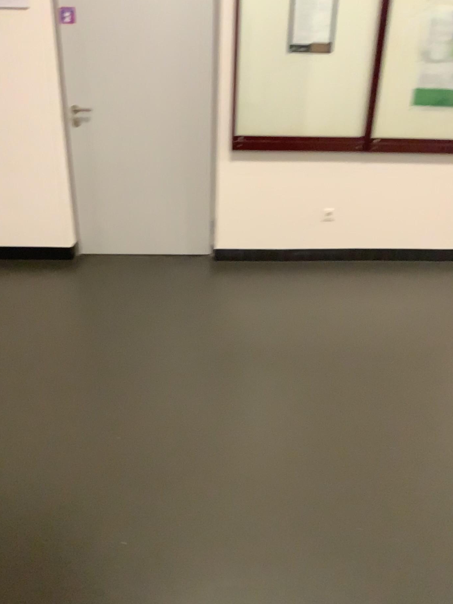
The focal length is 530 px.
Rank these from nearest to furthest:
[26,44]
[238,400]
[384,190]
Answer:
[238,400] → [26,44] → [384,190]

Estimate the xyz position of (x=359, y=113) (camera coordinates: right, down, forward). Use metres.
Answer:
(0.89, -1.25, 3.51)

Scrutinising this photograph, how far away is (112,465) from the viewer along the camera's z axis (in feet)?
6.40

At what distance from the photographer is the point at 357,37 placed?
3312 millimetres

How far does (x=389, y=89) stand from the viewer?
3.46 m

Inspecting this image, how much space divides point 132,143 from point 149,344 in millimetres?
1566

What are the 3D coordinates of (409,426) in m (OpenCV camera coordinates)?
(0.77, 0.52, 2.22)

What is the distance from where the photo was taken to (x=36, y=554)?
160 cm

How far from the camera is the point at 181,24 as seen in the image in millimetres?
3312

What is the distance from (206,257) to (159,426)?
6.38 ft

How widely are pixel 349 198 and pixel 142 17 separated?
5.97 feet

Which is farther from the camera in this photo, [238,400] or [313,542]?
[238,400]

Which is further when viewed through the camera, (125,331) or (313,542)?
(125,331)

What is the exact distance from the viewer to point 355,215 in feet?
12.6

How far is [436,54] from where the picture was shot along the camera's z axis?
11.1 ft

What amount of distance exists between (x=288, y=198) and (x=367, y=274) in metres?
0.78

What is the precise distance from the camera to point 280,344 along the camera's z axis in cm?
282

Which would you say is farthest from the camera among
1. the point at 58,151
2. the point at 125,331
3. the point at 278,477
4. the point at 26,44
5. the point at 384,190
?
the point at 384,190

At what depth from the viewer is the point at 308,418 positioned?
2250 millimetres

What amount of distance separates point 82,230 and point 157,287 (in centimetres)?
83

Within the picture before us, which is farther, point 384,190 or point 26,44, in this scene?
point 384,190

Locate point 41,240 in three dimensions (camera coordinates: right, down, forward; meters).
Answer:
(-1.32, -0.44, 3.73)

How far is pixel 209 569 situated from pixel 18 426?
3.31ft
